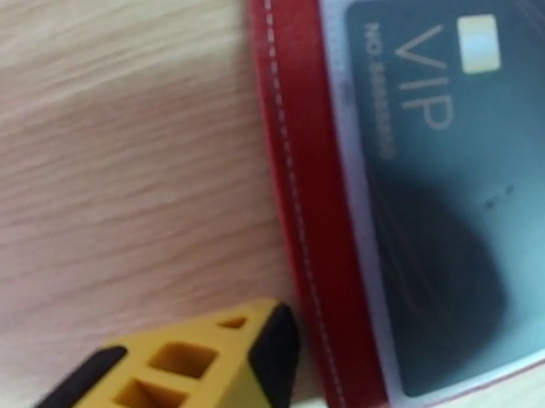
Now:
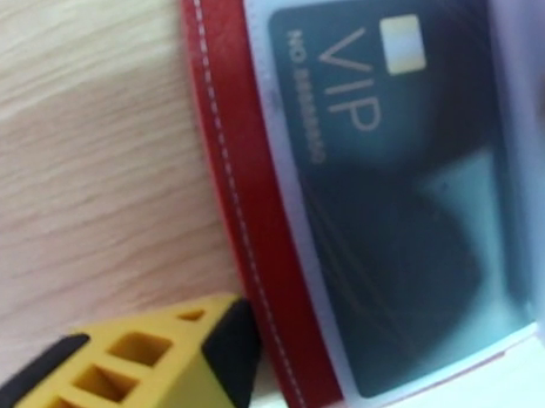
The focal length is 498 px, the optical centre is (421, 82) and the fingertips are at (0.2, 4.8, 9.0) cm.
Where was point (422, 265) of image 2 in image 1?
[487, 266]
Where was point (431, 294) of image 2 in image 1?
[492, 296]
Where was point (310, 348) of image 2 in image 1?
[358, 346]
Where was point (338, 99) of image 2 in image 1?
[412, 95]
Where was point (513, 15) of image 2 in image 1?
out of view
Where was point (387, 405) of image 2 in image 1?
[431, 405]
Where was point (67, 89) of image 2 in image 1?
[131, 73]
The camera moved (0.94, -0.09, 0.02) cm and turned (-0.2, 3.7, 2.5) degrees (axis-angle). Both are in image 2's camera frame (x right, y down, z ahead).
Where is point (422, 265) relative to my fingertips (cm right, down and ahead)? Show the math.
In image 1: (487, 266)
Lens distortion: too large to triangulate
Depth: about 10.2 cm
Right of the camera: about 0.0 cm
Down from the camera: about 4.0 cm
From the fingertips = (right, down, depth) - fingertips = (0.0, 4.0, 10.2) - (0.2, 4.8, 9.0) = (-0.2, -0.8, 1.2) cm
Is that point where the fingertips would close? maybe
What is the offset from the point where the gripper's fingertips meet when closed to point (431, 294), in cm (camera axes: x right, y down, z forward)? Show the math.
In image 1: (492, 296)
Lens distortion: too large to triangulate
Depth: about 10.3 cm
Right of the camera: about 0.2 cm
Down from the camera: about 4.7 cm
From the fingertips = (right, down, depth) - fingertips = (0.2, 4.7, 10.3) - (0.2, 4.8, 9.0) = (0.0, -0.1, 1.3) cm
Is that point where the fingertips would close? maybe
